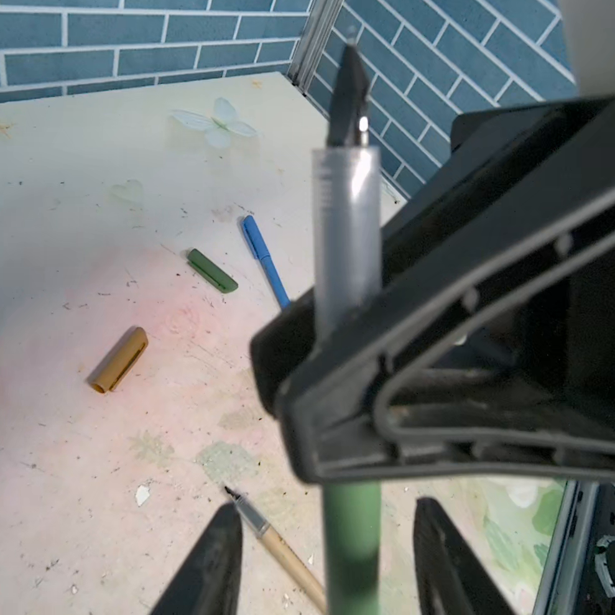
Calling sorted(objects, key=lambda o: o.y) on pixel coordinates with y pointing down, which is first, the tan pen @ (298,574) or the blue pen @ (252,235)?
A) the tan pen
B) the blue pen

B

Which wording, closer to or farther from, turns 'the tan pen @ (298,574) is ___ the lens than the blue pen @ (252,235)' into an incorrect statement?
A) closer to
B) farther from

B

